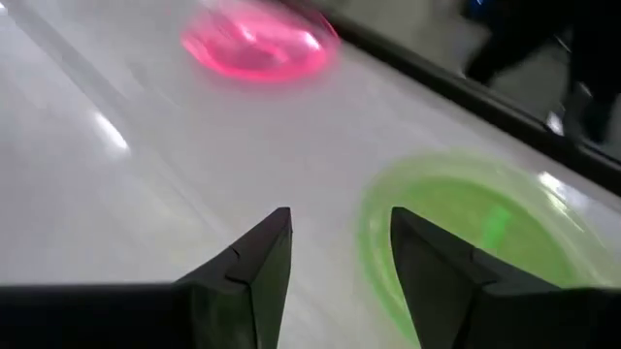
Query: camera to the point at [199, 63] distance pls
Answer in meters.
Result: 0.327 m
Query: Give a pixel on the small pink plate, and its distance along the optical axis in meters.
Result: [258, 44], 0.358 m
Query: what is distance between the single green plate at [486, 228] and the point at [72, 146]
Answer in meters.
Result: 0.314 m
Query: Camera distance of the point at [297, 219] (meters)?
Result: 0.214 m
